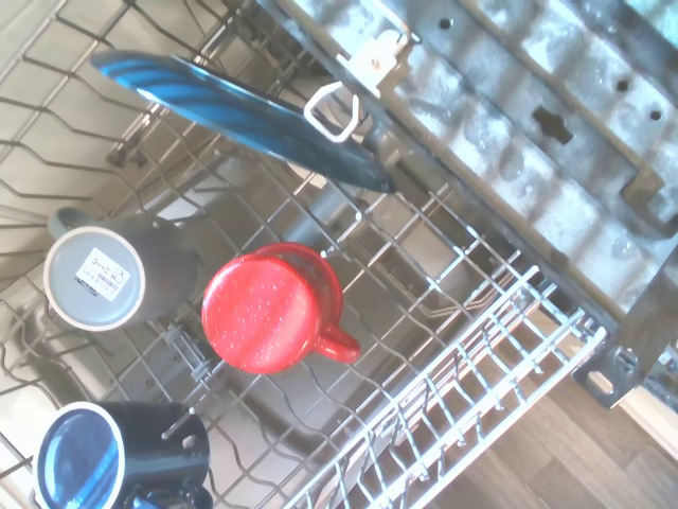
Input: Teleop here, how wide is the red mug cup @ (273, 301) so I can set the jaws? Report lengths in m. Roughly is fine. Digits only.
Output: 0.10
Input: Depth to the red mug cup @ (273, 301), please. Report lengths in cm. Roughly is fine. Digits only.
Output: 41
